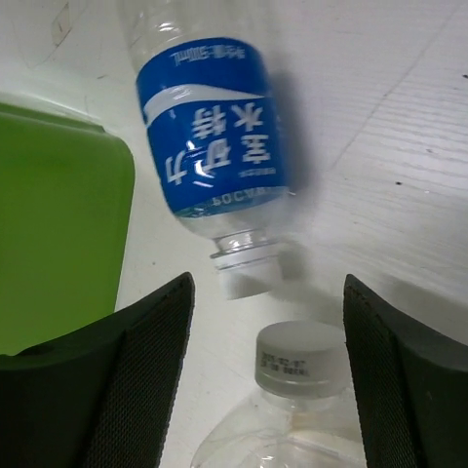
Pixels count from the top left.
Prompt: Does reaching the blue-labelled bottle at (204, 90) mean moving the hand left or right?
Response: Left

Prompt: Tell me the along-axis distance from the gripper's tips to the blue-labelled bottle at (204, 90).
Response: Roughly 6.8 cm

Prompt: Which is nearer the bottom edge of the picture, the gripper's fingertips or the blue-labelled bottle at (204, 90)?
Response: The gripper's fingertips

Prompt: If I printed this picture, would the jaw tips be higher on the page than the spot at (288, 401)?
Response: Yes

